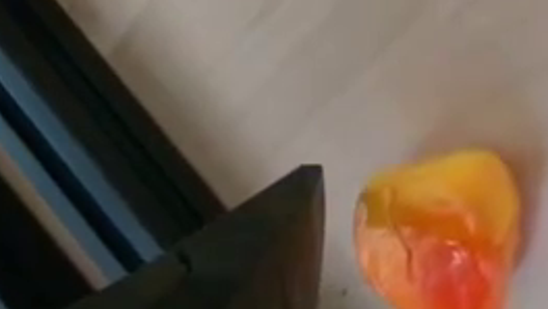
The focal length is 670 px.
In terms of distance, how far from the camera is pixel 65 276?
0.602ft

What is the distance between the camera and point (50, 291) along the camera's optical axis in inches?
7.14

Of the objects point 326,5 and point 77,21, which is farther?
point 77,21

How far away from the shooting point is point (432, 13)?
11.8 centimetres

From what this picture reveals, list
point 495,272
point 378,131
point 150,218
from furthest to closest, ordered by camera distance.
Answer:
point 150,218 > point 378,131 > point 495,272

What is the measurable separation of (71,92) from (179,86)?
0.084 feet

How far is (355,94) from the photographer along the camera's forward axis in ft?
0.44

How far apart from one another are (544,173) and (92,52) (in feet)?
0.35

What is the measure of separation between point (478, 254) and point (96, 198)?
9.4 centimetres

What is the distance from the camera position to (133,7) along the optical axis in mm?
156

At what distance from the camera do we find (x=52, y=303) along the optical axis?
0.592ft

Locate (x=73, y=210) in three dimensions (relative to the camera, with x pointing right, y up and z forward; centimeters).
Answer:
(-4.6, -1.3, 17.3)

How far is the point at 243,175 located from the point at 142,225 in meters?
0.03

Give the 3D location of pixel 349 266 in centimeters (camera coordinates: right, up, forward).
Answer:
(1.7, -2.4, 14.9)

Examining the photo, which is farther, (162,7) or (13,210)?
(13,210)

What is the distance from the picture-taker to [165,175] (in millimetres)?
159

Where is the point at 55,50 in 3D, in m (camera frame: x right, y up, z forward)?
(-0.049, 0.024, 0.163)

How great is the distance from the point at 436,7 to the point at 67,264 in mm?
118

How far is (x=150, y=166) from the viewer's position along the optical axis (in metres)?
0.16

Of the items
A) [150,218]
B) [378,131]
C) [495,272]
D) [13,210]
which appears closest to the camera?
[495,272]

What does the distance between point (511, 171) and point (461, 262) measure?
0.88 inches

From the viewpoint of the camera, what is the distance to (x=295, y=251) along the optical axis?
0.09m

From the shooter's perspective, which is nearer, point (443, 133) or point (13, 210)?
point (443, 133)
